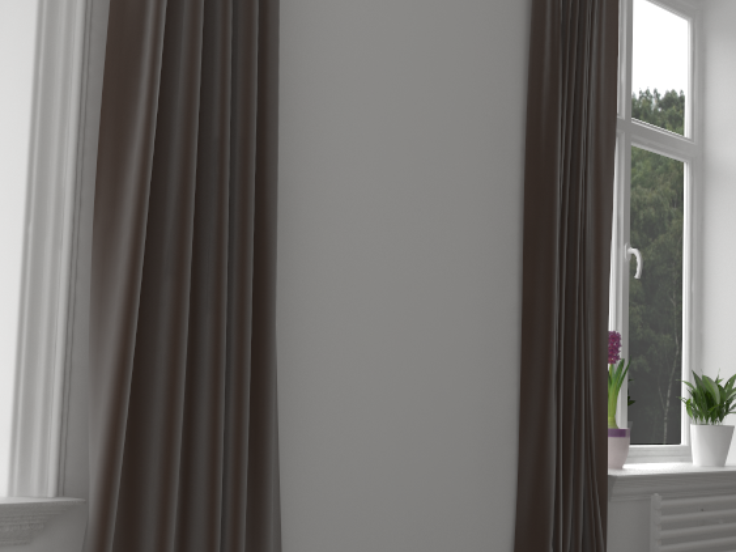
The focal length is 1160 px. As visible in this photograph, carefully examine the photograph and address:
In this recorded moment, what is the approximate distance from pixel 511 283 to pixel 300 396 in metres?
0.87

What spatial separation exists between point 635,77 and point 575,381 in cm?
160

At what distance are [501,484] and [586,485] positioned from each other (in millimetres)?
304

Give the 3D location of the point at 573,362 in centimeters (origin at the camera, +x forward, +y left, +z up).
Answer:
(344, -61, -26)

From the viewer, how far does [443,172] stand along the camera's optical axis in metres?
3.19

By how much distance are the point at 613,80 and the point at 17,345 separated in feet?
6.87

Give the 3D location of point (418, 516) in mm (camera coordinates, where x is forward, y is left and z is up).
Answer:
(3051, -135, -634)

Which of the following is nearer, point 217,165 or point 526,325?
point 217,165

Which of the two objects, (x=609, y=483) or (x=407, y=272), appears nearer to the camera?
(x=407, y=272)

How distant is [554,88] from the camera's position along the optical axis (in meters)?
3.43

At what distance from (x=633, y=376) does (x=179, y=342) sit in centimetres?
253

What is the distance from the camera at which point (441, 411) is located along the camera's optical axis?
10.3ft

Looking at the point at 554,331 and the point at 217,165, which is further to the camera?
the point at 554,331

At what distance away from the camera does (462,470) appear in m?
3.18

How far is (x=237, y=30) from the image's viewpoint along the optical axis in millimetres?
2550

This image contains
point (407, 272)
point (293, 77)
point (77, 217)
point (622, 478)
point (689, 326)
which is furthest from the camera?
point (689, 326)

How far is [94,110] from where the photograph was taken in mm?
2435

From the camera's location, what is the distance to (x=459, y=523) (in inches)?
124

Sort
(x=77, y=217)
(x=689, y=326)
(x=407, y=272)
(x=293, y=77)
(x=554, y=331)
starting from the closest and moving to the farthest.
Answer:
(x=77, y=217) < (x=293, y=77) < (x=407, y=272) < (x=554, y=331) < (x=689, y=326)

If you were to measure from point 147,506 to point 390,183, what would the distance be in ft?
3.66

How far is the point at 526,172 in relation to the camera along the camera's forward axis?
341 centimetres

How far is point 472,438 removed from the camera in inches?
127

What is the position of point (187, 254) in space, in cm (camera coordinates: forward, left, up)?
(237, 37, 4)
